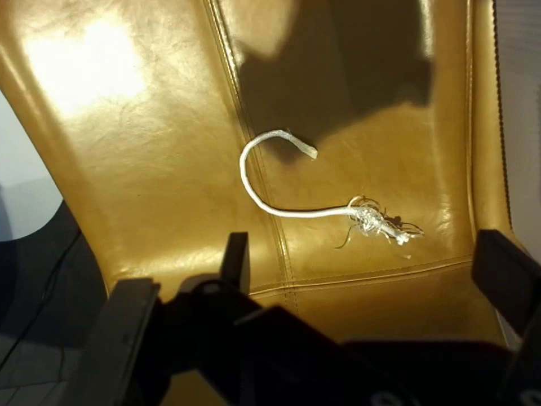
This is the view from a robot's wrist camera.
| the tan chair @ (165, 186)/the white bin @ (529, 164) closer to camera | white bin |
